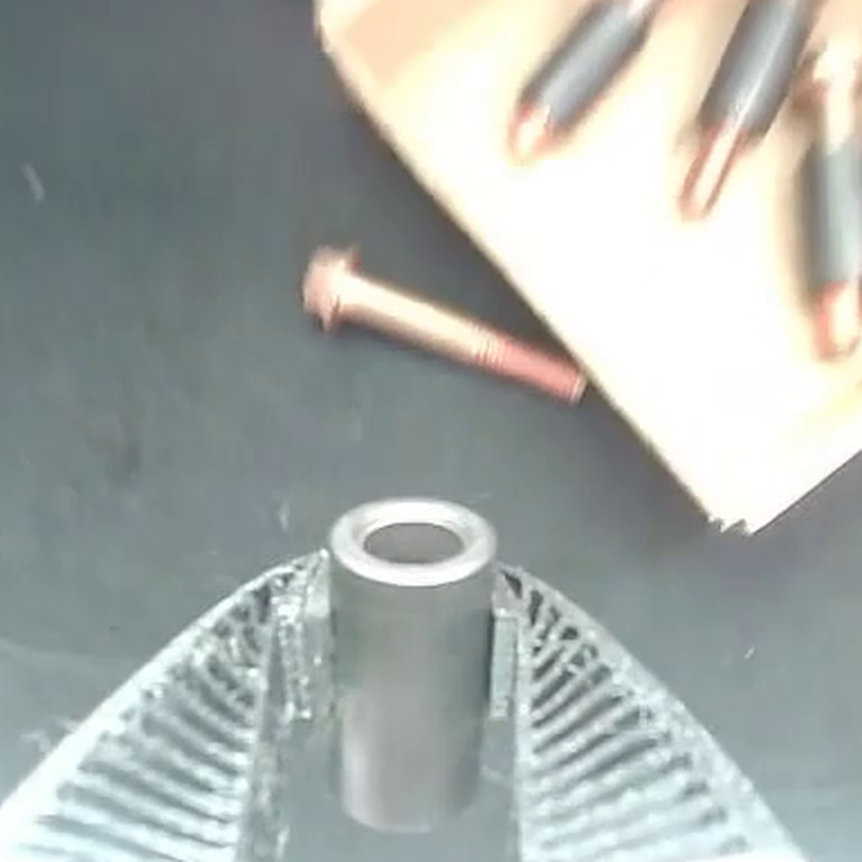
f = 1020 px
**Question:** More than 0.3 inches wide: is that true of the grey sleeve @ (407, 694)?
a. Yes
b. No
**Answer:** a

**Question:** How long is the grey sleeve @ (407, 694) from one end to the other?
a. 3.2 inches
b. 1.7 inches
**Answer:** b

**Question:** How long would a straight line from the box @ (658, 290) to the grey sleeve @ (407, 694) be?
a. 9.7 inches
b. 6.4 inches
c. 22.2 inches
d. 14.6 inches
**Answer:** b

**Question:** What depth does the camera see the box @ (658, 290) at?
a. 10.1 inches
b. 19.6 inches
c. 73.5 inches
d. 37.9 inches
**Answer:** a

